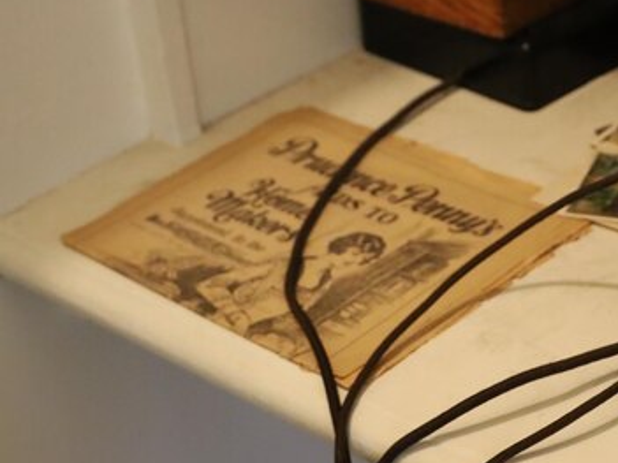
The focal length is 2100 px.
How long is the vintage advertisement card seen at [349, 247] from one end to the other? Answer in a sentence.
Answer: Along its longest axis, the vintage advertisement card seen at [349, 247] measures 0.32 m.
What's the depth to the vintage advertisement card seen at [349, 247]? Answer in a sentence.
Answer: Along the camera's viewing axis, the vintage advertisement card seen at [349, 247] is 1.29 m out.
